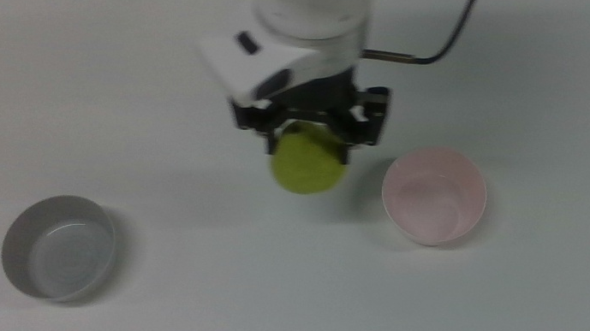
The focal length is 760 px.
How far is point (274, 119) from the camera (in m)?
0.68
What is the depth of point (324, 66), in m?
0.57
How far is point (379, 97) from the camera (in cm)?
67.0
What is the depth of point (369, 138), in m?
0.70
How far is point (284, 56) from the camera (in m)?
0.54
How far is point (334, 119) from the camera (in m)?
0.67
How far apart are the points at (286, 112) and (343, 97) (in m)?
0.06
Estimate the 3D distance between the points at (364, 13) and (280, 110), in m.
0.15
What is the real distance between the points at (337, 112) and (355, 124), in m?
0.05
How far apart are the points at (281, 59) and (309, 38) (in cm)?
2.5
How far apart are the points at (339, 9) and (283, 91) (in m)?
0.11
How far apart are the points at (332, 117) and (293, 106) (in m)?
0.05
